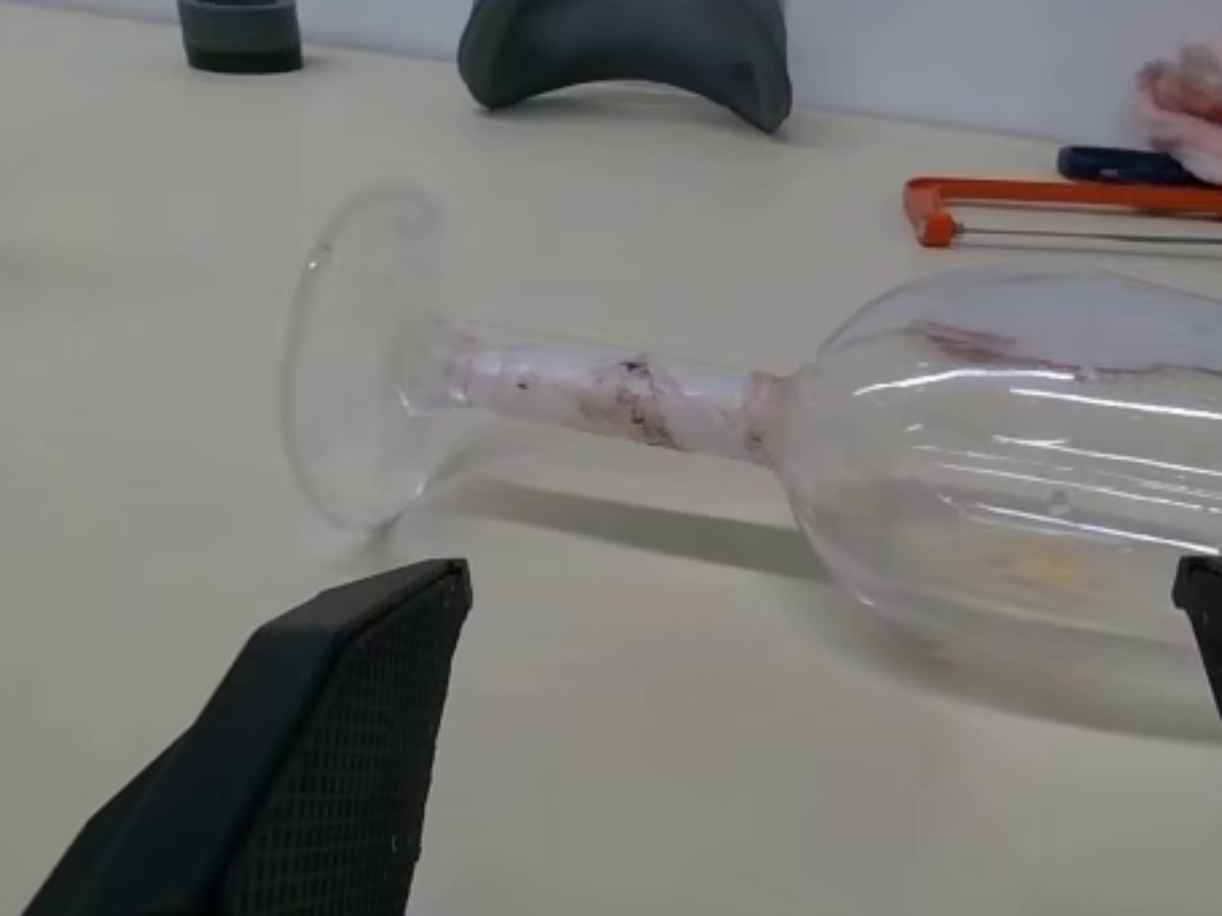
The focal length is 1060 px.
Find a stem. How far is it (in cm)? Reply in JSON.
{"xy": [643, 398], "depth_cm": 20.6}
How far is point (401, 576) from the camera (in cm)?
9.4
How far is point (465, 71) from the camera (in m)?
0.549
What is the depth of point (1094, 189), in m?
0.483
